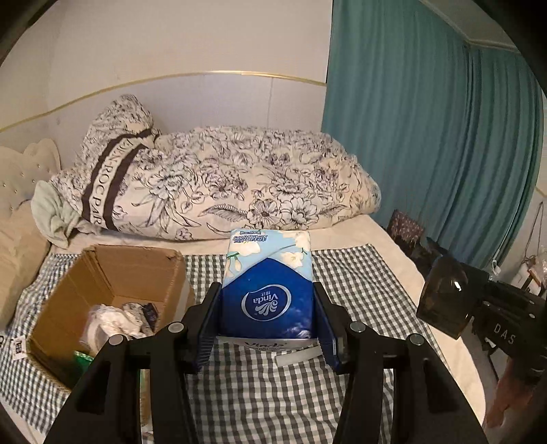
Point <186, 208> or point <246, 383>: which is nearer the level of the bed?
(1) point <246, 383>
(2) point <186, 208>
1
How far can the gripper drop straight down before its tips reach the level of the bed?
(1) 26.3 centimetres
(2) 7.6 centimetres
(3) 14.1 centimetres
1
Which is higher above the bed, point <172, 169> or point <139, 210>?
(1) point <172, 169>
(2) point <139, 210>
1
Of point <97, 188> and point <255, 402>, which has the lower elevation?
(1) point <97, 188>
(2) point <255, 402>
2
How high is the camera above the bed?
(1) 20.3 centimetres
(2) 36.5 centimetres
2
